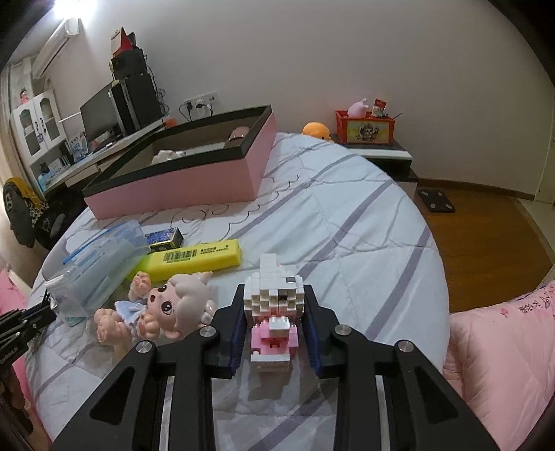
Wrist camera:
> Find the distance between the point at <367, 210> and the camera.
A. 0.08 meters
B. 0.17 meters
B.
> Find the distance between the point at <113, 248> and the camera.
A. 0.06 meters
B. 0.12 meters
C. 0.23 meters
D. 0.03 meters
B.
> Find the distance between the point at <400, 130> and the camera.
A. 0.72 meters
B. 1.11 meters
B.
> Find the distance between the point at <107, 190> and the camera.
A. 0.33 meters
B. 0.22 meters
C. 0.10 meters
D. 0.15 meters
B.
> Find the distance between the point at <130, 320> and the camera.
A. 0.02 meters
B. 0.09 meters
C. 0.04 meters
B.
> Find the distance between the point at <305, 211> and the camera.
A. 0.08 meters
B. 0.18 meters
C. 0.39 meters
B.
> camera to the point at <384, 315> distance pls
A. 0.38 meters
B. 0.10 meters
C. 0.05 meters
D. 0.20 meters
B.
